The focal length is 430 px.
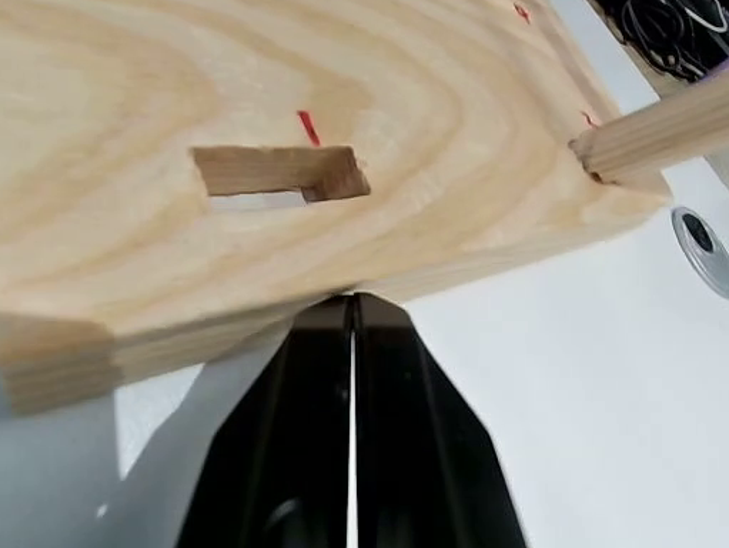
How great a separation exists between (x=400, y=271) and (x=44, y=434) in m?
0.07

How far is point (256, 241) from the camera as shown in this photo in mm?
86

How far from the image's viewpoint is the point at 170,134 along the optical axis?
8.7 cm

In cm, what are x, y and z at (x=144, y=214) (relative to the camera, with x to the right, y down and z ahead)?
(-4.0, -1.1, 7.7)

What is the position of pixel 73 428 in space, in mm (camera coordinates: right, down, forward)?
(-52, 28, 75)

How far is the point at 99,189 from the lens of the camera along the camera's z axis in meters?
0.07

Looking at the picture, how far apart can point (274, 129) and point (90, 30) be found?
0.04m

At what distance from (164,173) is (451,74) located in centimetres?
11.0

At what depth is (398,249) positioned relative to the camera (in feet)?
0.34

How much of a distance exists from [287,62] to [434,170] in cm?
4.9

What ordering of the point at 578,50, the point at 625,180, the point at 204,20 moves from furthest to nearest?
the point at 578,50 → the point at 625,180 → the point at 204,20

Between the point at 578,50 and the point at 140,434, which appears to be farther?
the point at 578,50

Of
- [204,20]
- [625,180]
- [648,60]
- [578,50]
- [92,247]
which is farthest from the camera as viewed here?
[648,60]

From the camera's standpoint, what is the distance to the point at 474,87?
157 mm

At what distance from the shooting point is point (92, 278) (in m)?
0.07

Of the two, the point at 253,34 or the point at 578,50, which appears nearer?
the point at 253,34

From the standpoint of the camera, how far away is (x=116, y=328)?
0.07 m

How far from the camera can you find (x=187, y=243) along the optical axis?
79mm

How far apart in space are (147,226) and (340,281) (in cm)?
3.8

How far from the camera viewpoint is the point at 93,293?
6.8 centimetres

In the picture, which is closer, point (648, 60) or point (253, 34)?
point (253, 34)

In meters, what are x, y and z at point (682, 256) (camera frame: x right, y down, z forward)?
(0.171, -0.010, 0.238)

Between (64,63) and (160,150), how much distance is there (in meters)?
0.02
